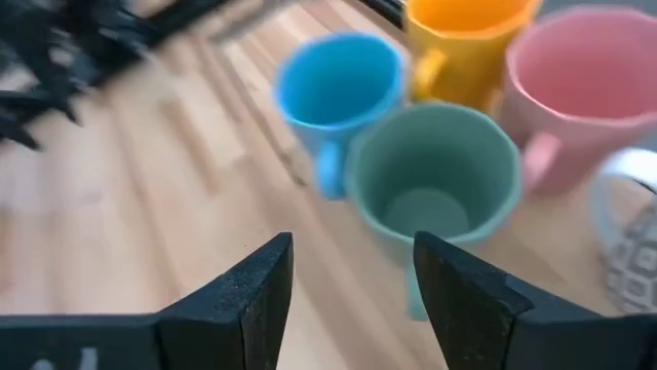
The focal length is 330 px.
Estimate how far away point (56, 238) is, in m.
0.402
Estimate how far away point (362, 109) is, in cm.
27.5
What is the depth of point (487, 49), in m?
0.218
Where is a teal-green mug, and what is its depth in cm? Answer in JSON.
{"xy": [431, 175], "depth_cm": 23.9}
